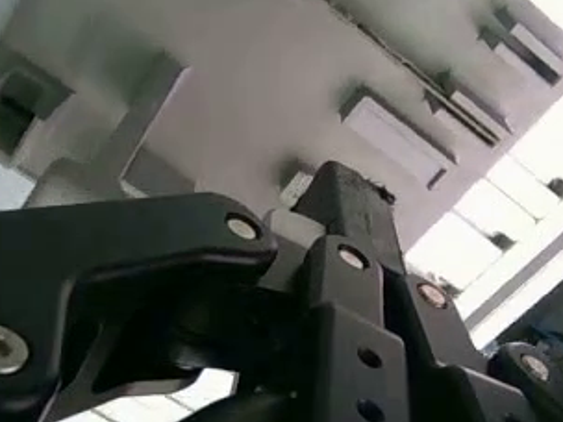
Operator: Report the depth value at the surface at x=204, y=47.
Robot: 33.2 cm
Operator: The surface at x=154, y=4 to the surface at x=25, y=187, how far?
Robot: 12.1 cm
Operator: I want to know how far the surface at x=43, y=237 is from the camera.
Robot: 9.1 cm
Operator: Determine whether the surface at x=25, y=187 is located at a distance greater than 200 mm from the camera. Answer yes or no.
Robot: yes
